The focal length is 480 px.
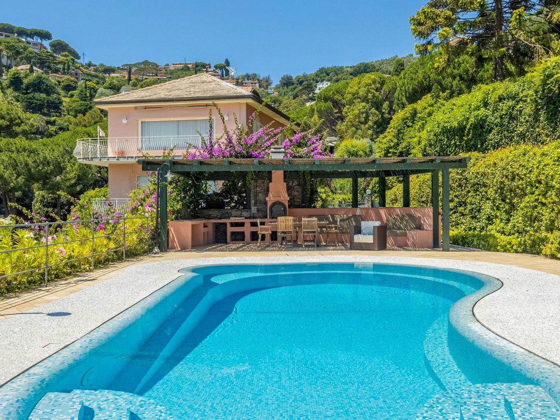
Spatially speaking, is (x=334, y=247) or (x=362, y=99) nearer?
(x=334, y=247)

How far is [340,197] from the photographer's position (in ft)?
82.1

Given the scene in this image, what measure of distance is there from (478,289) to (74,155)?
841 inches

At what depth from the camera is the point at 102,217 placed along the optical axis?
16398mm

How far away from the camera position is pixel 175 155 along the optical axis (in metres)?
20.8

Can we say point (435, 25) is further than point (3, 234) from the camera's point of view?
Yes

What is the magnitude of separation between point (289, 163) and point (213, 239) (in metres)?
4.08

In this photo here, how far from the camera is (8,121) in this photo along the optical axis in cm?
4250

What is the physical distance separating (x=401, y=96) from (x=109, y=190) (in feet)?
67.0

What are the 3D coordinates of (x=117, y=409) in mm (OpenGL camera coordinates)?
(-1194, -1492, -3726)

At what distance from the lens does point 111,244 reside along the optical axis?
1076 centimetres

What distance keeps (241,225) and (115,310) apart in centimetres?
938

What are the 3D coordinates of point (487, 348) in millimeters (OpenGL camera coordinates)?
(1947, -1295, -4294)

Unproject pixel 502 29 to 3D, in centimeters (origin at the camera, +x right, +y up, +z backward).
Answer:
(879, 711, -1805)

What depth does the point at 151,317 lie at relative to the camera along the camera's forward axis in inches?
244

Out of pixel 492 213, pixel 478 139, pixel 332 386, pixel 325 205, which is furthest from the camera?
pixel 325 205

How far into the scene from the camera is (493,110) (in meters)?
14.5

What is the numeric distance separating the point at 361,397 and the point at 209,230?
11.2 m

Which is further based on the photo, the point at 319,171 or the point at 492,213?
the point at 319,171

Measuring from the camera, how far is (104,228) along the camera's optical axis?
36.2 feet

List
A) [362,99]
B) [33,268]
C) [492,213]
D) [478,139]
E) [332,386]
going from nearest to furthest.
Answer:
[332,386] < [33,268] < [492,213] < [478,139] < [362,99]

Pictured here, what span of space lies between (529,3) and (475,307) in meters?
16.5

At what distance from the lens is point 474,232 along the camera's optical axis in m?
13.3
